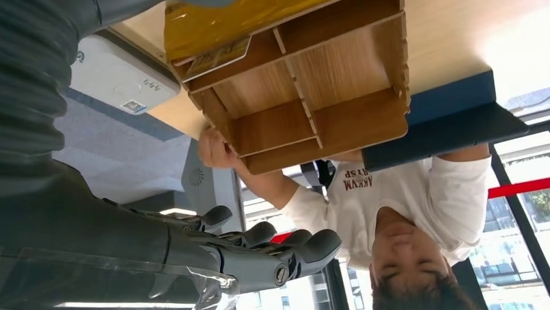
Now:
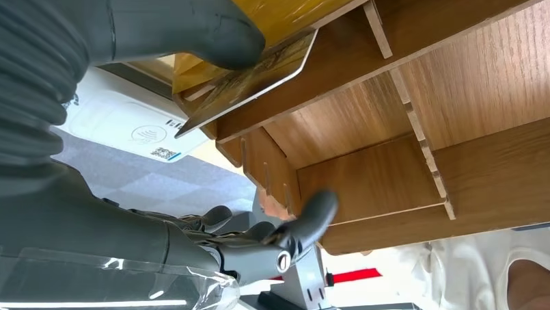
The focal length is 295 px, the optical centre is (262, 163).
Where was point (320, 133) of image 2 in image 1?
[249, 95]
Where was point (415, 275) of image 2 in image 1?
[316, 222]
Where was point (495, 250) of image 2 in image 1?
[370, 202]
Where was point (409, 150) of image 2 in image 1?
[300, 108]
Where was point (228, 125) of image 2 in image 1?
[197, 83]
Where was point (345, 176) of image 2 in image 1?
[264, 124]
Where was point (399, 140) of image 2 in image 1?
[295, 102]
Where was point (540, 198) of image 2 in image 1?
[360, 135]
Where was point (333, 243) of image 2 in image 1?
[254, 166]
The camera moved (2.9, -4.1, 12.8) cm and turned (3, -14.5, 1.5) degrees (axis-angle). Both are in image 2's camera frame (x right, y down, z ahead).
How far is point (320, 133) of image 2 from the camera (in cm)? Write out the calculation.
In image 1: (249, 95)
Lens distortion: small
With the camera's turn undone = (249, 95) rotated by (-3, 14.5, -1.5) degrees = (323, 109)
Disparity in y = 109 - 133 = -24 px
Pixels from centre = 109 - 163 = -54 px
Depth = (focal length * move down - pixels from centre * move ahead) / disparity = (295 * (-4.1) - (-54) * 12.8) / (-24) = (-1209.5 - (-691.2)) / (-24) = -518.3 / (-24) = 21.6 cm
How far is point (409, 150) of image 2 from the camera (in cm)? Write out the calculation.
In image 1: (300, 108)
Lens distortion: small
With the camera's turn undone = (300, 108) rotated by (-3, 14.5, -1.5) degrees = (378, 119)
Disparity in x = 378 - 409 = -31 px
Pixels from centre = 378 - 262 = 116 px
Depth = (focal length * move right - pixels from centre * move ahead) / disparity = (295 * 2.9 - 116 * 12.8) / (-31) = (855.5 - 1484.8) / (-31) = -629.3 / (-31) = 20.3 cm
